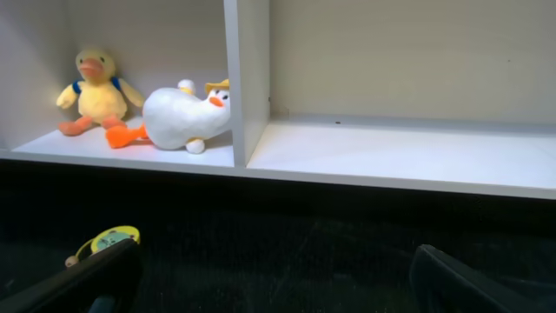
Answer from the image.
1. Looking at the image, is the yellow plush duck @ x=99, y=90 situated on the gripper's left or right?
left
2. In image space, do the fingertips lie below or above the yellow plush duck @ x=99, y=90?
below
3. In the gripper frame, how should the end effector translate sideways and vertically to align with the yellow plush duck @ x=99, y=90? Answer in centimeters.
left by 26.8 centimeters, down by 3.5 centimeters
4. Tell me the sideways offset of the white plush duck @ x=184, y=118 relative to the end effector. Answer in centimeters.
left by 11.3 centimeters
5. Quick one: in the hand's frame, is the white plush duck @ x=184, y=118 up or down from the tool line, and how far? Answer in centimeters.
down by 4.3 centimeters
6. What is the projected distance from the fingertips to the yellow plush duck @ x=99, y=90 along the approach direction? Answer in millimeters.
approximately 337 millimeters
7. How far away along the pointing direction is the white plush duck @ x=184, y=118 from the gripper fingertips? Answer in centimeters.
approximately 24.2 centimeters
